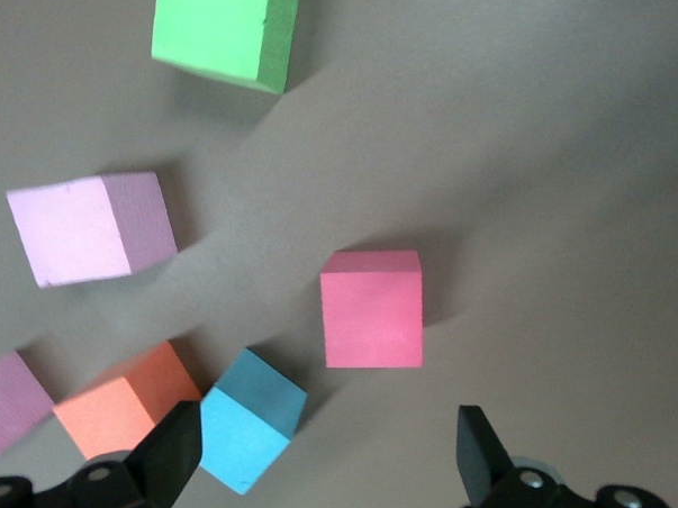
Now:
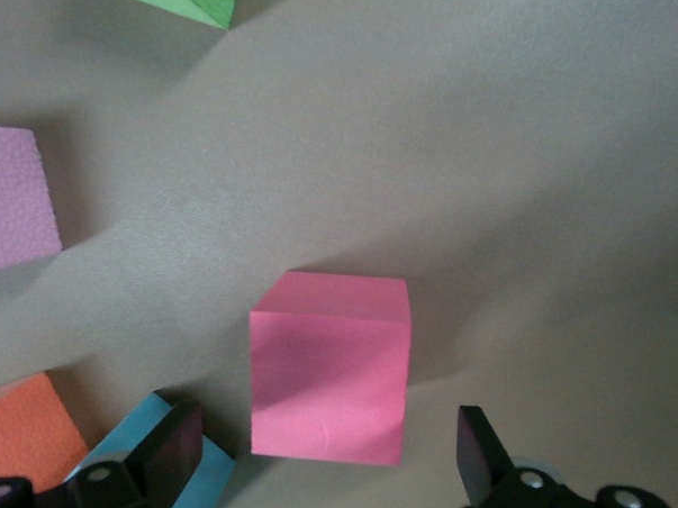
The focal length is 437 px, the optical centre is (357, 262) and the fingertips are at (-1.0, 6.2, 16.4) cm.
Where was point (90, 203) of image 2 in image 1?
[195, 219]
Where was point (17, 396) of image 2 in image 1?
[149, 359]
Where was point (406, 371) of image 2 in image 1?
[421, 305]
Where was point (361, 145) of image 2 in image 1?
[381, 159]
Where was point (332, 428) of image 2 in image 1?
[377, 345]
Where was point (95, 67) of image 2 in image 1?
[194, 128]
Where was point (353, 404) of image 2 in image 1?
[389, 328]
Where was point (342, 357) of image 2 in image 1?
[379, 299]
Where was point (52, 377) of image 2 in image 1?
[172, 343]
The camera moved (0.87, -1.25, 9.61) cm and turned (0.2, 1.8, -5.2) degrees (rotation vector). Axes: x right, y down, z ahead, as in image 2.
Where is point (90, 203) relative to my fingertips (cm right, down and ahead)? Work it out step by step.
Same point in image 1: (195, 219)
Lens distortion: small
With the camera's turn undone = (195, 219) rotated by (-0.2, -1.8, 5.2) degrees = (184, 205)
Disparity in x = 184 - 90 = 94 px
Pixels from centre = 184 - 357 = -173 px
Depth = (focal length * move right - pixels from centre * move ahead) / disparity = (437 * 0.87 - (-173) * 9.61) / 94 = (380.19 - (-1662.53)) / 94 = 2042.72 / 94 = 21.7 cm
Right of the camera = (x - centre x) * depth / focal length = (90 - 357) * 21.7 / 437 = -13.3 cm
Down from the camera = (y - centre y) * depth / focal length = (203 - 262) * 21.7 / 437 = -2.9 cm
From the fingertips = (right, down, depth) - fingertips = (-13.3, -2.9, 21.7) - (-1.0, 6.2, 16.4) = (-12.3, -9.1, 5.3) cm
Between the fingers? no
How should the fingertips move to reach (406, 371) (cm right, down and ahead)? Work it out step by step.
Same point in image 1: (421, 305)
Lens distortion: small
With the camera's turn undone = (421, 305) rotated by (-0.2, -1.8, 5.2) degrees = (403, 311)
Disparity in y = 311 - 371 = -60 px
Pixels from centre = 311 - 262 = 49 px
Depth = (focal length * move down - pixels from centre * move ahead) / disparity = (437 * (-1.25) - 49 * 9.61) / (-60) = (-546.25 - 470.89) / (-60) = -1017.14 / (-60) = 17.0 cm
Right of the camera = (x - centre x) * depth / focal length = (406 - 357) * 17.0 / 437 = 1.9 cm
Down from the camera = (y - centre y) * depth / focal length = (371 - 262) * 17.0 / 437 = 4.2 cm
From the fingertips = (right, down, depth) - fingertips = (1.9, 4.2, 17.0) - (-1.0, 6.2, 16.4) = (2.9, -2.0, 0.6) cm
Between the fingers? no
